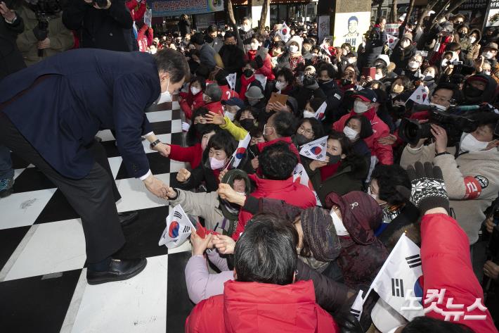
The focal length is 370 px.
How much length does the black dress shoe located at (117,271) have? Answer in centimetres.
Roughly 32.8 centimetres at its longest.
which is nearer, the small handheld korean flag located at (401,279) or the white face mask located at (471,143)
The small handheld korean flag, it seems.
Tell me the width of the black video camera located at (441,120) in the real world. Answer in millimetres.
That'd be about 208 millimetres.
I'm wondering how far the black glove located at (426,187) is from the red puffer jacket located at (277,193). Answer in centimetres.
~65.3 centimetres
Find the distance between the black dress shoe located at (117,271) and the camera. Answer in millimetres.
It's roughly 1931 millimetres from the lens.
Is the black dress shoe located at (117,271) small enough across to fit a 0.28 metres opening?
yes
